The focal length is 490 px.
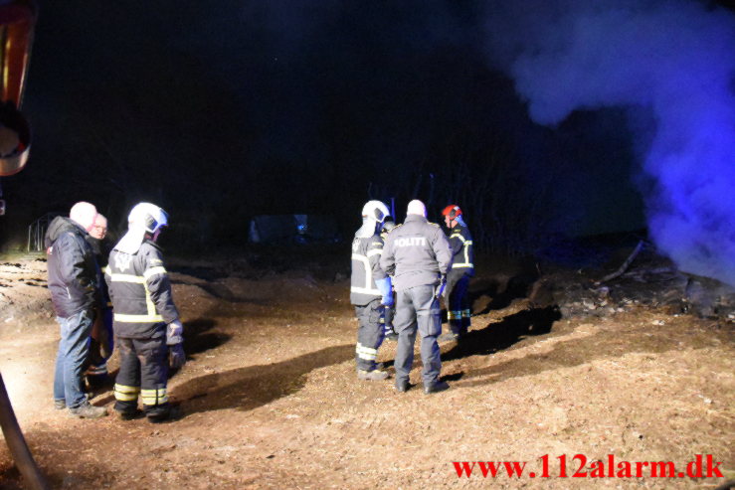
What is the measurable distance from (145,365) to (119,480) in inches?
53.7

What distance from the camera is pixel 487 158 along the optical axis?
21250 millimetres

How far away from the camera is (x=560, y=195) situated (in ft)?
64.2

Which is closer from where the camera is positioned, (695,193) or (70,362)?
(70,362)

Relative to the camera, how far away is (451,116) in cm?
2139

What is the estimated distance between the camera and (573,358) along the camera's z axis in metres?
6.11

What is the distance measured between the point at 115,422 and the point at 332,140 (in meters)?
21.7

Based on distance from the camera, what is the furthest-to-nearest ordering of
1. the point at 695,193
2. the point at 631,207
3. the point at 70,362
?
the point at 631,207
the point at 695,193
the point at 70,362

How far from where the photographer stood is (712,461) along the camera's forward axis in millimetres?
3479

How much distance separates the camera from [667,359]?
5766 mm

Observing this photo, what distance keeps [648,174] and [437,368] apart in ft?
34.9

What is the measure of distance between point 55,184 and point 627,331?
2050 cm

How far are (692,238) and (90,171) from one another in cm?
2134

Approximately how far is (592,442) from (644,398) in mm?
1201

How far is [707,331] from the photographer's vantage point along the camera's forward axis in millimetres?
6965

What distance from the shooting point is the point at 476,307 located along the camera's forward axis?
10867mm

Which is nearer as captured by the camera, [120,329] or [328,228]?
[120,329]

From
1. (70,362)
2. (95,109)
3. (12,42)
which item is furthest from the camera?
(95,109)

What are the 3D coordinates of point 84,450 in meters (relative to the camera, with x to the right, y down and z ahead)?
(-2.37, 1.72, 4.12)

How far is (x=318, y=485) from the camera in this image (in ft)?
11.5

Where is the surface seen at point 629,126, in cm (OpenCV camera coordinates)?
(694, -314, 1308)

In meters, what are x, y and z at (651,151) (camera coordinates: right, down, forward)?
(6.85, -2.25, 11.87)

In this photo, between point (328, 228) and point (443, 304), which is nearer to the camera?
point (443, 304)
